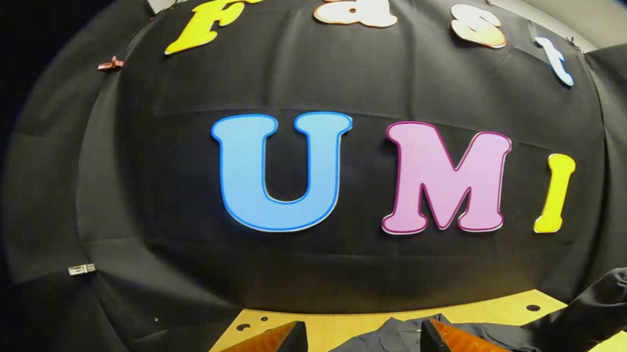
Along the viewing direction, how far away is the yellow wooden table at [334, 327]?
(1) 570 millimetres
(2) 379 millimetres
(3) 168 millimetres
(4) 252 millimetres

(1)

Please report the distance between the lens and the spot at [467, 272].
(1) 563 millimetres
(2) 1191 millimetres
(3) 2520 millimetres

(1)

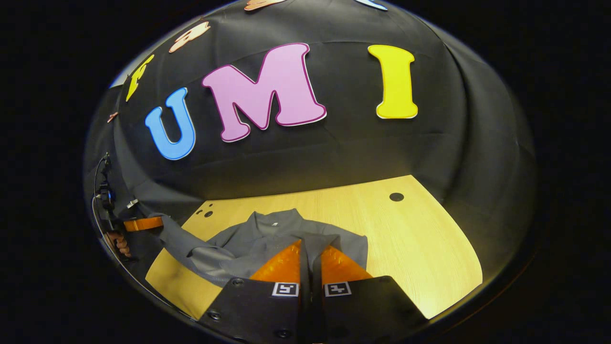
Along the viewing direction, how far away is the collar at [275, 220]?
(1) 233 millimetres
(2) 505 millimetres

(2)

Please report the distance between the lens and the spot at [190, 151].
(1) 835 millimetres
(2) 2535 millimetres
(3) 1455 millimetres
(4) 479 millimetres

(4)

